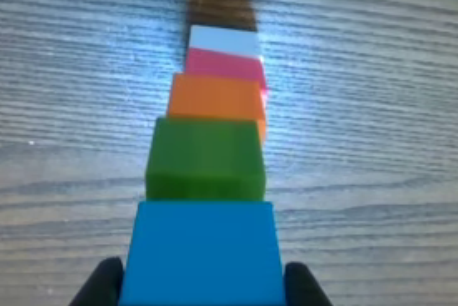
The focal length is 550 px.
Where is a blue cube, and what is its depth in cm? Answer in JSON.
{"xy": [203, 298], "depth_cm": 8.3}
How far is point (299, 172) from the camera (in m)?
0.24
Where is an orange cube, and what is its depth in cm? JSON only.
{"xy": [218, 98], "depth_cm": 14.5}
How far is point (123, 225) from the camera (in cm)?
24.9
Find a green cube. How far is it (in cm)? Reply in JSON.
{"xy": [206, 158], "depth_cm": 12.2}
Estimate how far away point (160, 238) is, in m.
0.10
